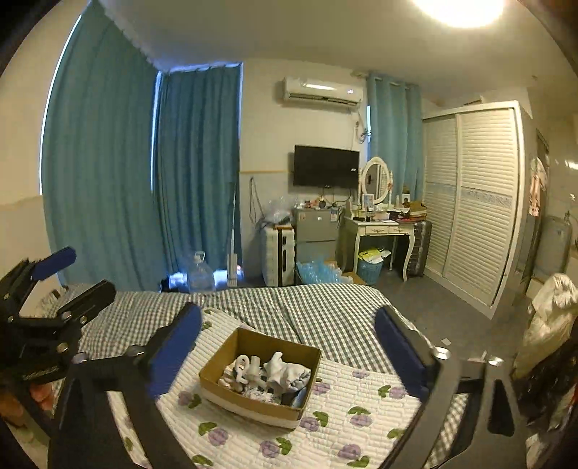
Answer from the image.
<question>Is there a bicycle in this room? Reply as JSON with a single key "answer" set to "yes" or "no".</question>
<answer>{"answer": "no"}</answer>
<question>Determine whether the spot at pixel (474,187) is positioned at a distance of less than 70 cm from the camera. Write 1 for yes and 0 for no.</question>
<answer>0</answer>
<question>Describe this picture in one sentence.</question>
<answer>Two black gripper arms with blue pads reach over a bed in a furnished room with tall teal curtains, with a box of bundled cloth items lying on the bed between them.</answer>
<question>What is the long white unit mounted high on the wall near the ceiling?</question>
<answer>It is an air conditioner.</answer>
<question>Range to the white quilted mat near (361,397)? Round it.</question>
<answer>42 cm, roughly.</answer>
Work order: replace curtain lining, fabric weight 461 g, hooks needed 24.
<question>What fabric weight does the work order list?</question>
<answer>461 g</answer>
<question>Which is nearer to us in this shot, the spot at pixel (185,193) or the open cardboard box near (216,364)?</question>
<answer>the open cardboard box near (216,364)</answer>
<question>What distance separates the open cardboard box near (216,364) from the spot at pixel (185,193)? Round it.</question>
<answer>About 212 cm.</answer>
